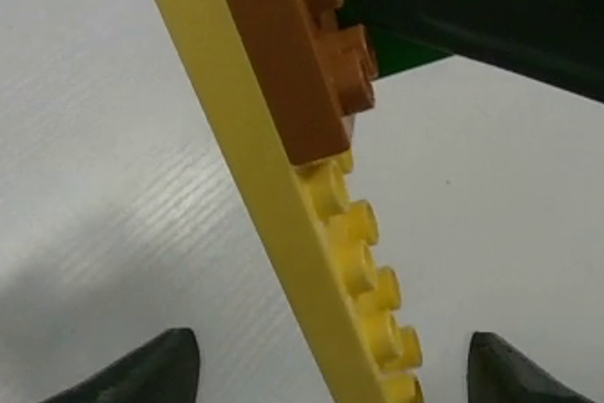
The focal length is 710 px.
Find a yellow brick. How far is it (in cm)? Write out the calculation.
Location: (318, 235)
Edges: (256, 226), (344, 187)
Span in the image = √((344 - 256)² + (226 - 187)²) = 96 px
Real span ≈ 1.7 cm
Depth = focal length × real span / span in the image = 710 × 1.7 / 96 = 12.6 cm
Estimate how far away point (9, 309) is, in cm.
28.6
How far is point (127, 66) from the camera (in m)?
0.335
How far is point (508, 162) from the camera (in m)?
0.452
